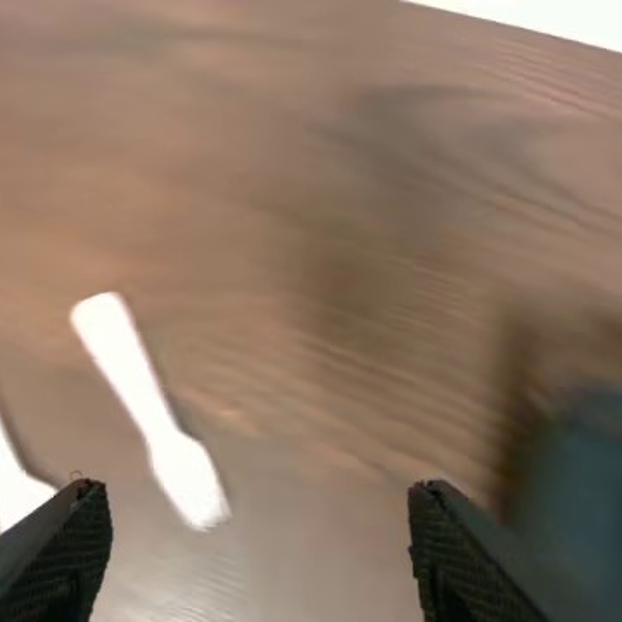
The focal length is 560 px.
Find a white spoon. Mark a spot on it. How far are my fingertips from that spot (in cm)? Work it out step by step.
Where the fingertips would meet: at (245, 511), depth ≈ 9.5 cm
White spoon: at (184, 467), depth ≈ 34.1 cm
Forward = object depth - fingertip depth = 34.1 - 9.5 = 24.6 cm
Right of the fingertips ≈ -4.0 cm
Down from the fingertips ≈ 6.0 cm
Distance = sqrt(forward^2 + right^2 + down^2) = sqrt(24.6^2 + (-4.0)^2 + 6.0^2) = 25.6 cm
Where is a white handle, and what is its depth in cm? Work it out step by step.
Pixel: (99, 317)
Edges: (90, 297), (161, 439)
Apparent size = sqrt((161 - 90)^2 + (439 - 297)^2) = 159 px
Physical size ≈ 10.6 cm
Distance = focal length * physical size / apparent size = 560 * 10.6 / 159 = 37.3 cm
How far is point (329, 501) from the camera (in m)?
0.33
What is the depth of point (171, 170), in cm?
39.9
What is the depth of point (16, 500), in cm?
33.7
